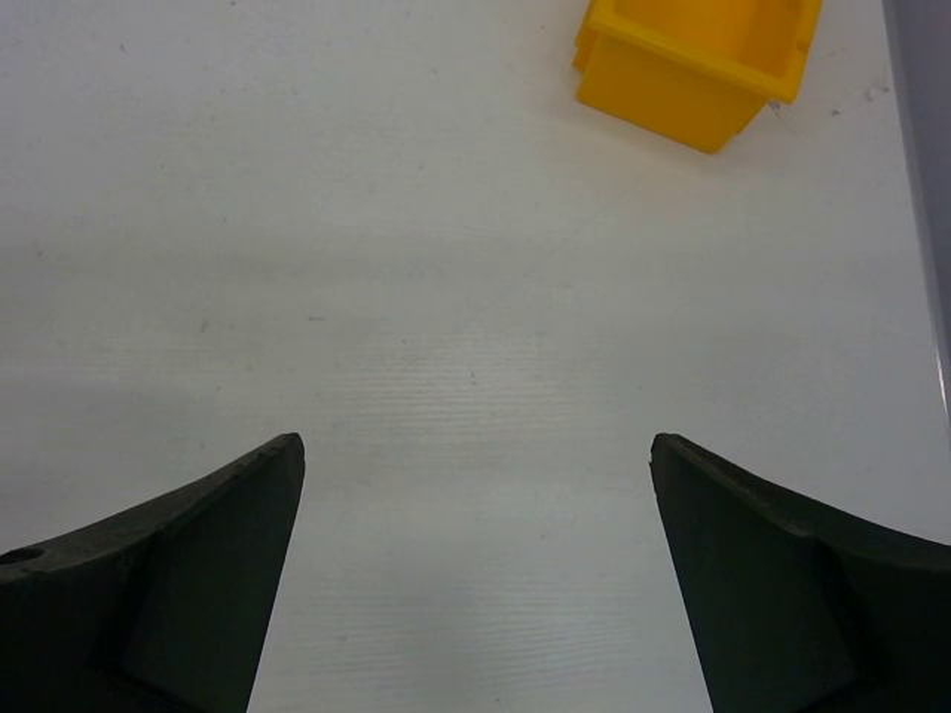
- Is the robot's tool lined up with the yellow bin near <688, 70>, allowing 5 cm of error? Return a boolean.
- false
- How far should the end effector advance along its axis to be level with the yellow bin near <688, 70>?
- 252 mm
